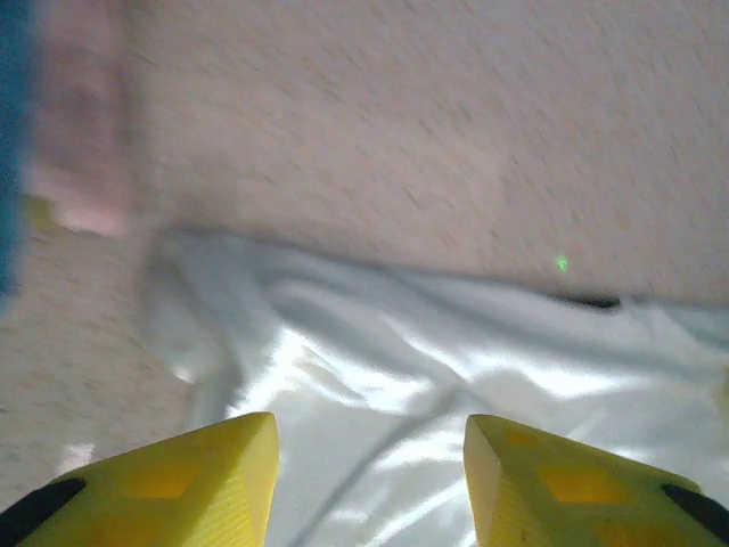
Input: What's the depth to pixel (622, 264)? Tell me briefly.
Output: Looks like 0.315 metres.
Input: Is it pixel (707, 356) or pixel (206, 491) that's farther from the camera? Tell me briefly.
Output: Pixel (707, 356) lies farther out.
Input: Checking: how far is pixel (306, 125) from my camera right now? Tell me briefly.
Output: Around 0.226 metres.
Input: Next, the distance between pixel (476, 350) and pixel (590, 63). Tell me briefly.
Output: Around 0.194 metres.
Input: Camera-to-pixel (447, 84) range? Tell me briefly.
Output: 0.246 metres from the camera.
